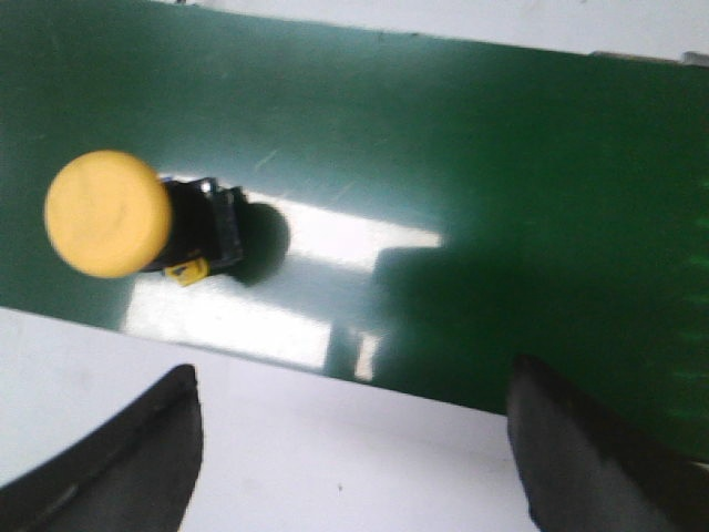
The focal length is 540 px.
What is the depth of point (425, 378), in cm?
22.1
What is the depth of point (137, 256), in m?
0.152
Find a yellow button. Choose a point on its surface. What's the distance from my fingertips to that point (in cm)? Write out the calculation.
Where the fingertips would meet: at (365, 402), depth ~ 11.7 cm
Yellow button: at (106, 204), depth ~ 15.1 cm
Forward = object depth - fingertip depth = 15.1 - 11.7 = 3.4 cm
Right of the fingertips ~ -7.0 cm
Down from the fingertips ~ -4.5 cm
Straight-line distance = sqrt(forward**2 + right**2 + down**2) = sqrt(3.4**2 + (-7.0)**2 + (-4.5)**2) = 9.0 cm
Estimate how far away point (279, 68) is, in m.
0.231
